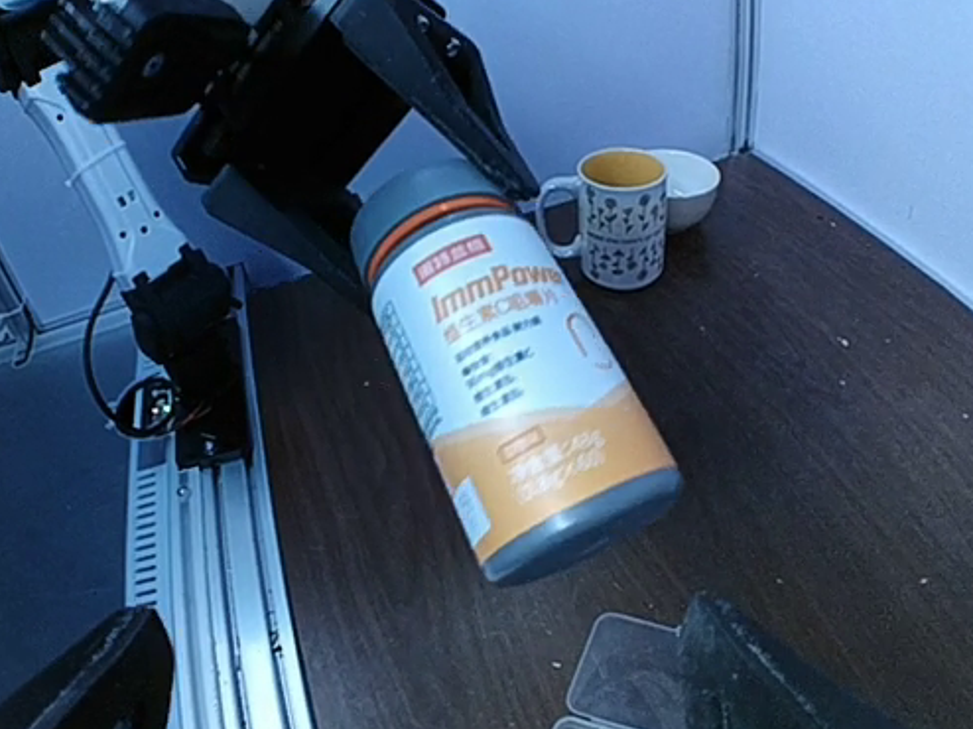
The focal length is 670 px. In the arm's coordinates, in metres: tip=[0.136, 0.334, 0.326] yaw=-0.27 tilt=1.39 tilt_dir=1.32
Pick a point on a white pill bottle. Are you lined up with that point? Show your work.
White pill bottle: at (554, 463)
Spot straight below the gripper: below the picture
Offset right in the picture ~ 0.027 m
Offset up in the picture ~ 0.049 m
Picture right, in the arm's axes = (cos(yaw), sin(yaw)) = (cos(-0.27), sin(-0.27)) = (0.964, -0.267)
Picture up, in the arm's axes = (-sin(yaw), cos(yaw)) = (0.267, 0.964)
Move = offset right * picture right + offset up * picture up = 0.027 * (0.964, -0.267) + 0.049 * (0.267, 0.964) = (0.039, 0.040) m
Goal = tip + move = (0.136, 0.334) + (0.039, 0.040) = (0.175, 0.374) m
Distance to move = sqrt(0.039**2 + 0.040**2) = 0.056 m
Lined up (within 0.02 m)? 0.056 >= 0.02, so no
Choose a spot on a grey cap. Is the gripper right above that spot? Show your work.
Grey cap: at (406, 194)
Spot straight below the gripper: below the picture
Offset right in the picture ~ 0.000 m
Offset up in the picture ~ 0.116 m
Picture right, in the arm's axes = (cos(yaw), sin(yaw)) = (cos(-0.27), sin(-0.27)) = (0.964, -0.267)
Picture up, in the arm's axes = (-sin(yaw), cos(yaw)) = (0.267, 0.964)
Move = offset right * picture right + offset up * picture up = 0.000 * (0.964, -0.267) + 0.116 * (0.267, 0.964) = (0.031, 0.112) m
Goal = tip + move = (0.136, 0.334) + (0.031, 0.112) = (0.167, 0.446) m
Distance to move = sqrt(0.031**2 + 0.112**2) = 0.116 m
Lined up (within 0.02 m)? 0.116 >= 0.02, so no
